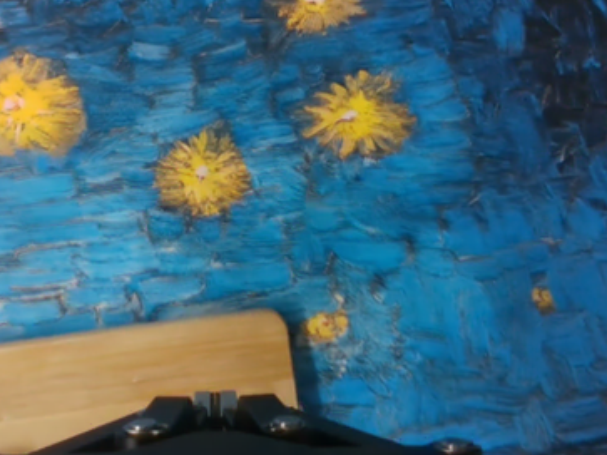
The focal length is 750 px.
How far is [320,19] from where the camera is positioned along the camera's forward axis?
428 mm

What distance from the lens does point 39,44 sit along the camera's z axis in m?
0.405

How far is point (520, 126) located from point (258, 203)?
0.514ft

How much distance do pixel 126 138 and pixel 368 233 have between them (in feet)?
0.481

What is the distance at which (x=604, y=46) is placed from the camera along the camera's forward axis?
452mm

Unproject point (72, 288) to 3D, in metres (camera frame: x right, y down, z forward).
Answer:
(-0.127, 0.034, 0.409)

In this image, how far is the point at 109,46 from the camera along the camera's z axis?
1.348 feet

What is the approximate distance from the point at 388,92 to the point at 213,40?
0.104 m

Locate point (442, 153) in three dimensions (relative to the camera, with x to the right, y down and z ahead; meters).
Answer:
(0.078, -0.043, 0.438)

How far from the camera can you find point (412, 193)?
0.436 meters

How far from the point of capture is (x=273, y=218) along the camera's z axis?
0.424m

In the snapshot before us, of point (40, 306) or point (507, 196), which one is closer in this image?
point (40, 306)

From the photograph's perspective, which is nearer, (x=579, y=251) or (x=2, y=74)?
(x=2, y=74)

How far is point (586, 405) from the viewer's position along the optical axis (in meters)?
0.451

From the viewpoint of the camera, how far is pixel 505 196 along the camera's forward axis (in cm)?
44.4

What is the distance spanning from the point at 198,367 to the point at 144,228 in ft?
0.267

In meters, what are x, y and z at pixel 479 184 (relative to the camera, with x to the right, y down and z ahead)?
(0.099, -0.025, 0.441)

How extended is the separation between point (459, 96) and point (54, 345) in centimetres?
26.4

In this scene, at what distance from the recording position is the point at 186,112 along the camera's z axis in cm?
41.7

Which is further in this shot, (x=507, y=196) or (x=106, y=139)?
(x=507, y=196)
